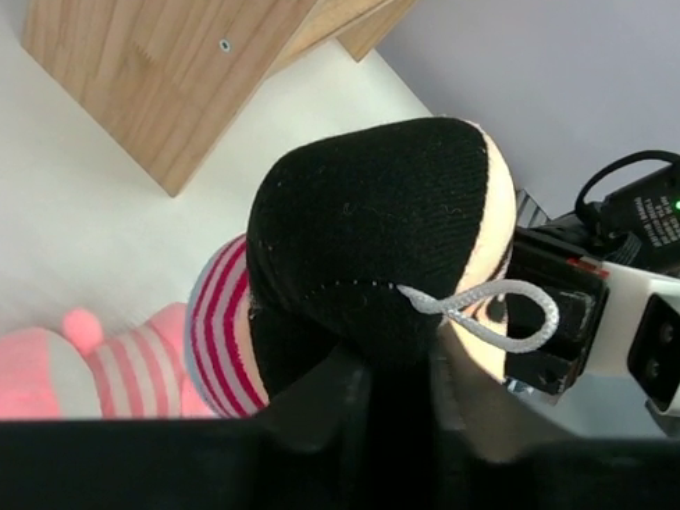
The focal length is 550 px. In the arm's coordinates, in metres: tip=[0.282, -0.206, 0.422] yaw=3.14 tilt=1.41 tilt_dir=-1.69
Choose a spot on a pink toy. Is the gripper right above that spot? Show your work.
Pink toy: pixel (36, 374)
Going straight down, the gripper lands at: (401, 327)
Offset right in the image ≈ -0.079 m
Offset up in the image ≈ 0.051 m, after correcting for the viewing angle (in raw pixels, the point is below the landing spot)
Image right, in the arm's axes = (cos(yaw), sin(yaw)) = (cos(3.14), sin(3.14)) = (-1.000, 0.002)
Image up, in the arm's axes = (-sin(yaw), cos(yaw)) = (-0.002, -1.000)
Move = offset right · image right + offset up · image up = -0.079 · (-1.000, 0.002) + 0.051 · (-0.002, -1.000) = (0.079, -0.051) m
New position = tip + move = (0.282, -0.206) + (0.079, -0.051) = (0.361, -0.257) m
Length of the move = √(0.079² + (-0.051)²) = 0.094 m
Lined up (within 0.02 m)? 0.094 ≥ 0.02, so no
